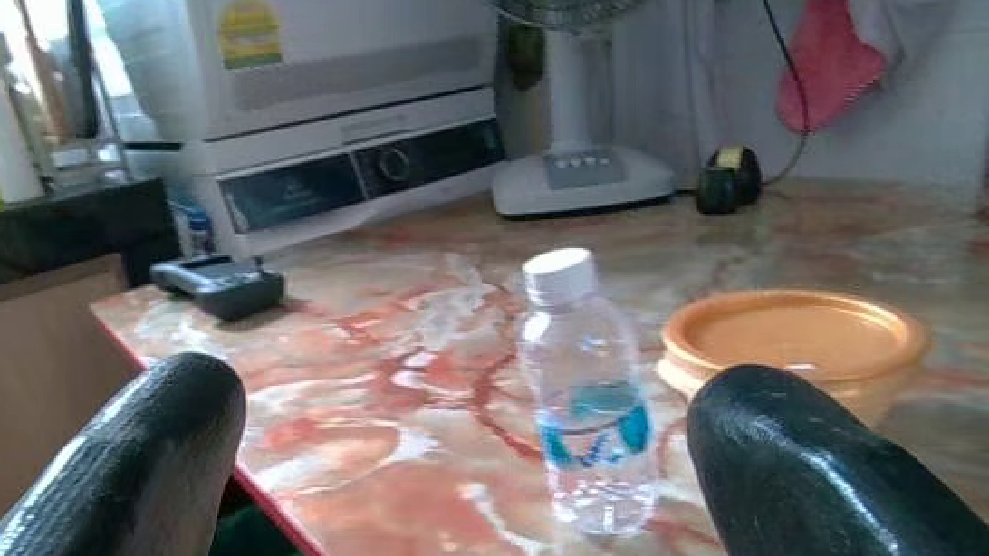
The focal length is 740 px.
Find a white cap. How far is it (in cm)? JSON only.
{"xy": [560, 276], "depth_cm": 30.6}
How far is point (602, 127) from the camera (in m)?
1.181
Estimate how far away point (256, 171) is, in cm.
106.8
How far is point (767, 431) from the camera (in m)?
0.082
